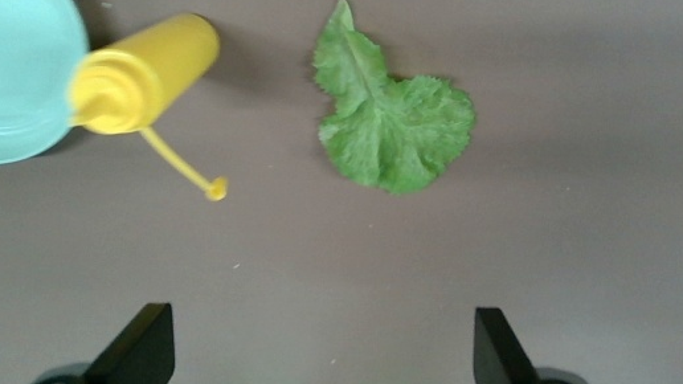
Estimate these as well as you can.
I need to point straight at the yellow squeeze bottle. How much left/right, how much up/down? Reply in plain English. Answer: 10.8 centimetres to the left and 7.3 centimetres up in the end effector's frame.
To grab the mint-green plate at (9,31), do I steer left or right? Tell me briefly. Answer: Pretty sure it's left.
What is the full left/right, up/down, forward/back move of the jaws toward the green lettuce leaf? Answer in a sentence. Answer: Head 4.1 centimetres to the right, 2.8 centimetres up and 26.5 centimetres forward.
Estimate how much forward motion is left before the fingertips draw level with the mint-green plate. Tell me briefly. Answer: About 24.6 centimetres along the axis.
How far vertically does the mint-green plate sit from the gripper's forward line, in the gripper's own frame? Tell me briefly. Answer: 11.1 centimetres up relative to the gripper axis.
